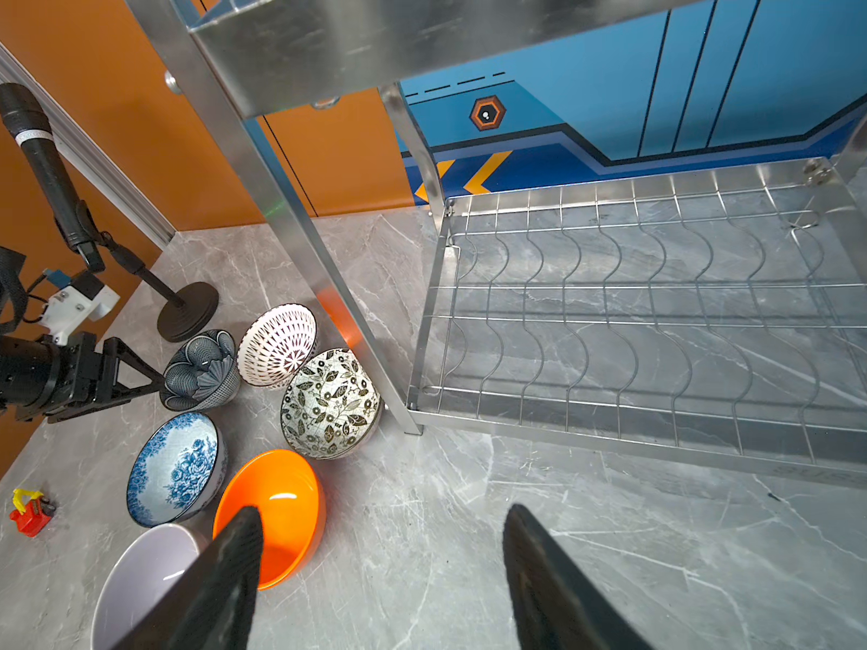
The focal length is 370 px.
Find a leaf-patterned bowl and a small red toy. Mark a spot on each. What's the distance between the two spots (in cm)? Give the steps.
Leaf-patterned bowl: at (330, 411), depth ≈ 43.0 cm
Small red toy: at (31, 515), depth ≈ 48.2 cm
Difference in the image plane ≈ 42.8 cm
Depth difference = 48.2 − 43.0 = 5.2 cm
Distance = √(difference in the image plane² + depth difference²) = √(42.8² + 5.2²) = 43.1 cm
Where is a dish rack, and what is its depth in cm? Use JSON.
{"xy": [681, 317], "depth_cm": 37.2}
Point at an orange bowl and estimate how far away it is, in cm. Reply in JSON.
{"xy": [276, 483], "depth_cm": 38.1}
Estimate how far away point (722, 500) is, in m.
0.287
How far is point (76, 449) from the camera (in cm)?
55.1
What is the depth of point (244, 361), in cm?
46.4
